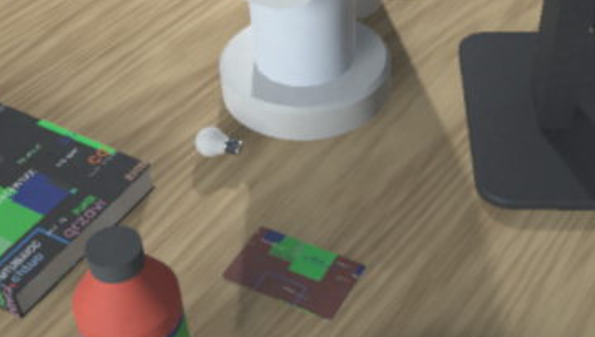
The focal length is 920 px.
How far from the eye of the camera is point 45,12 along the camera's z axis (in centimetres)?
89.8

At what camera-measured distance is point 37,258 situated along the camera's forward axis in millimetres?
629

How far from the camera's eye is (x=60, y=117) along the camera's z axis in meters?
0.778

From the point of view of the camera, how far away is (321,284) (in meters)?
0.631

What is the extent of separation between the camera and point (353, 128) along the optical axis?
0.743 m

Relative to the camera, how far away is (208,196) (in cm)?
70.0

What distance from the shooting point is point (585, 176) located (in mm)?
683

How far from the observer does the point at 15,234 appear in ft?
2.120
